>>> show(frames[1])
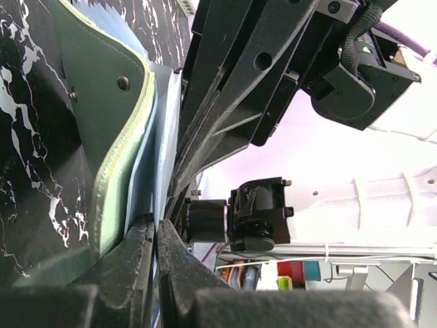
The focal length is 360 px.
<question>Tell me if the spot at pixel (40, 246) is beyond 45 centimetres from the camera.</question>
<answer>No.</answer>
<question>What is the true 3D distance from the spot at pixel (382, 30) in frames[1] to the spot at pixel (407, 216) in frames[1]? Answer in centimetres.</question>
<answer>22.6</answer>
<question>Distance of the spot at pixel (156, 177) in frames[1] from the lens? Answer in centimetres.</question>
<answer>12.8</answer>
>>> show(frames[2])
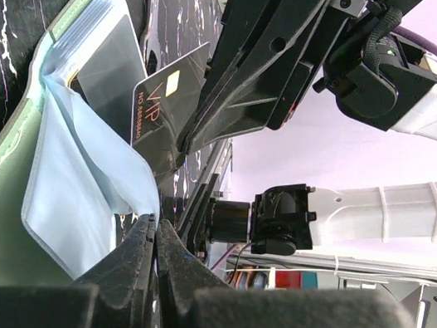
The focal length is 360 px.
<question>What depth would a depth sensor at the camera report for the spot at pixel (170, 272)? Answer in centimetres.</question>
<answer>8.5</answer>
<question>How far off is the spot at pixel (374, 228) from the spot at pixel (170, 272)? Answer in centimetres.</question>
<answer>43.2</answer>
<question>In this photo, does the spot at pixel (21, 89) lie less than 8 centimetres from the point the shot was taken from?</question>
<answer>No.</answer>
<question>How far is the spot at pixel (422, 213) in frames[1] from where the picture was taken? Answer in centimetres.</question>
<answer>43.5</answer>
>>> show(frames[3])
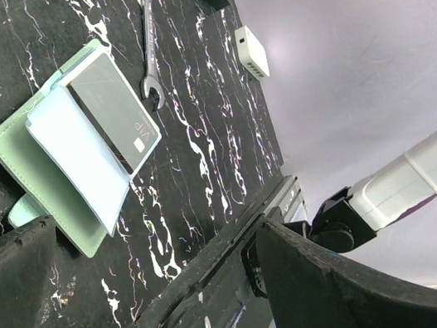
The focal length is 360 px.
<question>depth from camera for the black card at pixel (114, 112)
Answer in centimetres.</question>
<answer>27.6</answer>
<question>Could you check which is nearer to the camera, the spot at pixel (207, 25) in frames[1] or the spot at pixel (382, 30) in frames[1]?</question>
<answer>spot at pixel (207, 25) in frames[1]</answer>
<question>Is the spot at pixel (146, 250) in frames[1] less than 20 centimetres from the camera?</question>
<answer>Yes.</answer>
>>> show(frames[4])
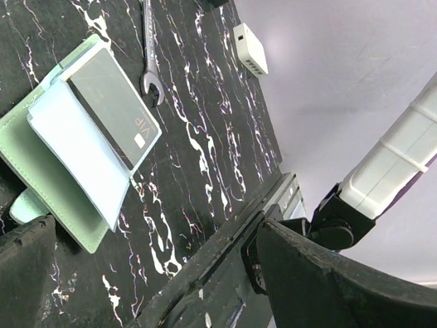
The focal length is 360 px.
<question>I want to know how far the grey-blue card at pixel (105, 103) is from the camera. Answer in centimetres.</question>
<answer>26.6</answer>
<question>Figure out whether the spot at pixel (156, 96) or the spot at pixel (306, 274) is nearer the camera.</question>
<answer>spot at pixel (306, 274)</answer>
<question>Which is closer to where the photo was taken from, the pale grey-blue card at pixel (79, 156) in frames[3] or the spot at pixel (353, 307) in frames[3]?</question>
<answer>spot at pixel (353, 307) in frames[3]</answer>
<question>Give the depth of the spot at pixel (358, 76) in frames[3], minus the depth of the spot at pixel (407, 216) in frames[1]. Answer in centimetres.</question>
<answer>30.1</answer>
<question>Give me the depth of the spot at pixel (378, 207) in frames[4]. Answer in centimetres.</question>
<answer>48.5</answer>
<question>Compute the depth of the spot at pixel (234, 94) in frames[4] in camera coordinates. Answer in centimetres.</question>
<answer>61.3</answer>
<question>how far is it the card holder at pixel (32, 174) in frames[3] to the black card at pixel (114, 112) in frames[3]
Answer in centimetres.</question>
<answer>10.0</answer>
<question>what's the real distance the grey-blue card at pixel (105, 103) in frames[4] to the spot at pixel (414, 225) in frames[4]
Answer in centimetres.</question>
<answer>71.6</answer>
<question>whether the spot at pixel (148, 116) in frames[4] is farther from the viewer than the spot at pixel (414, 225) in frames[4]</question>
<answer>No.</answer>
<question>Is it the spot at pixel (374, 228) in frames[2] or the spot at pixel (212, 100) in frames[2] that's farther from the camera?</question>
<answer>spot at pixel (374, 228) in frames[2]</answer>
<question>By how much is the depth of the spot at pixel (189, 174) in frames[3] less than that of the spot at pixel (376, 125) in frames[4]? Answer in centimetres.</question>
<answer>34.8</answer>
